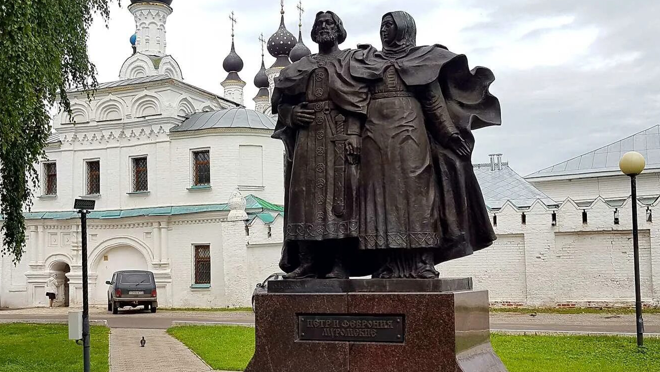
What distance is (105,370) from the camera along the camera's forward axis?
10494 mm

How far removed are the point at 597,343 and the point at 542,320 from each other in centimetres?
609

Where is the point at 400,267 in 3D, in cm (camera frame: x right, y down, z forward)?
(53, 61, 582)

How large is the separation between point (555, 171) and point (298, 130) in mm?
29183

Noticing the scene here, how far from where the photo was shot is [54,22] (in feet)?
36.4

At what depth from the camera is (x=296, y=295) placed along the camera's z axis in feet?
19.1

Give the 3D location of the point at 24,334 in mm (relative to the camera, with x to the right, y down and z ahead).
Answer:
(-6505, 3147, 16138)

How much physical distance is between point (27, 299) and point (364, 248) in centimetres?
2782

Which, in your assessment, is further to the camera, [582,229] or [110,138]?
[110,138]

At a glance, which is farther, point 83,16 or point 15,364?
point 83,16

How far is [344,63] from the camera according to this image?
6.15 meters

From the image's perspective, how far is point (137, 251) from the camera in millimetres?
29498

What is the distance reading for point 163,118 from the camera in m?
29.9

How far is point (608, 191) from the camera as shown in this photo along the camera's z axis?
31951 millimetres

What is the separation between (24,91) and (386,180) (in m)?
5.73

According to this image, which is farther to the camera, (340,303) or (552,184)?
(552,184)

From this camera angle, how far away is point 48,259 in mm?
30344

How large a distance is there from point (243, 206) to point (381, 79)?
69.3 ft

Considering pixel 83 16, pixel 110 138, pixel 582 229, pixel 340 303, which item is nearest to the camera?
pixel 340 303

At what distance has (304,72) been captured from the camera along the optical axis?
6233mm

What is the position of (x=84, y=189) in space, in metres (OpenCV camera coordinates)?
(-9.85, 0.13, 30.78)

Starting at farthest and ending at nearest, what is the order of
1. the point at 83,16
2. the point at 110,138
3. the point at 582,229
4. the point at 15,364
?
the point at 110,138 > the point at 582,229 > the point at 83,16 > the point at 15,364

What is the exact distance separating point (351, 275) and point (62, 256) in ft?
86.0
